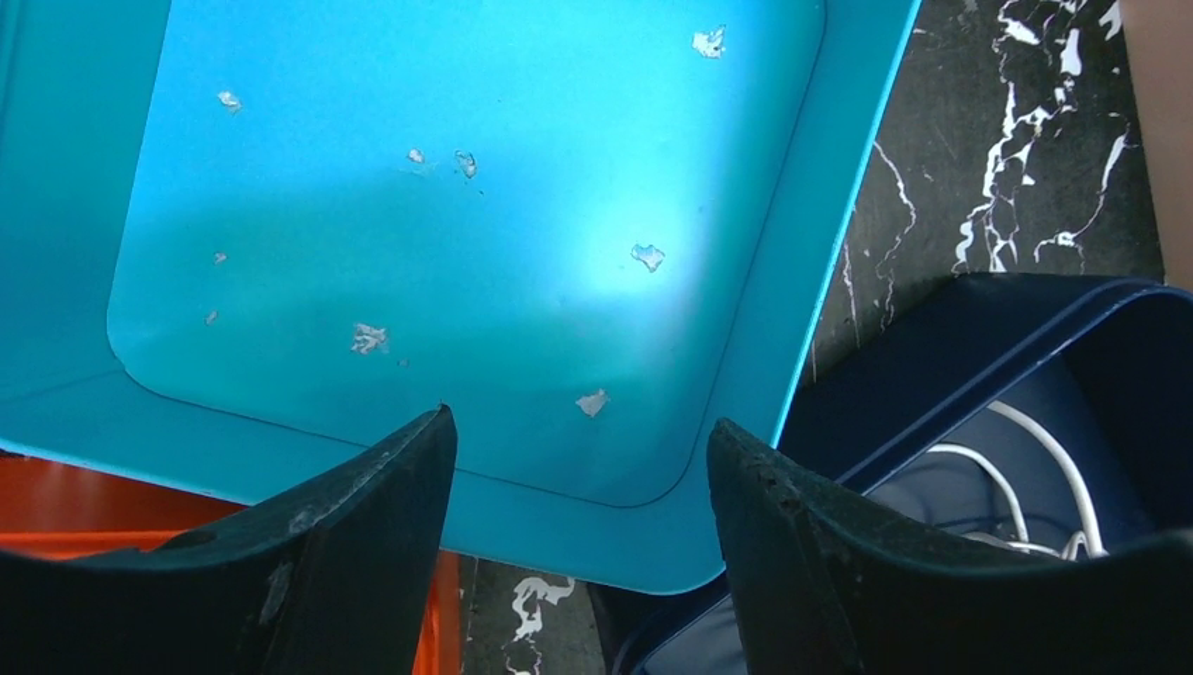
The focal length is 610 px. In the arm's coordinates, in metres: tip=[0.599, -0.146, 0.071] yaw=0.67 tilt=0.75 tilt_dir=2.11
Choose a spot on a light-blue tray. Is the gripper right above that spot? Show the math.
Light-blue tray: pixel (483, 204)
Where the gripper would land: (560, 380)
Offset right in the picture ≈ -0.023 m
Offset up in the picture ≈ 0.055 m
Picture right, in the arm's axes = (cos(yaw), sin(yaw)) = (cos(0.67), sin(0.67)) = (0.784, 0.621)
Picture up, in the arm's axes = (-sin(yaw), cos(yaw)) = (-0.621, 0.784)
Move = offset right · picture right + offset up · picture up = -0.023 · (0.784, 0.621) + 0.055 · (-0.621, 0.784) = (-0.052, 0.029) m
New position = tip + move = (0.599, -0.146) + (-0.052, 0.029) = (0.547, -0.117) m
Length of the move = √((-0.052)² + 0.029²) = 0.060 m
Lined up (within 0.02 m)? 0.060 ≥ 0.02, so no
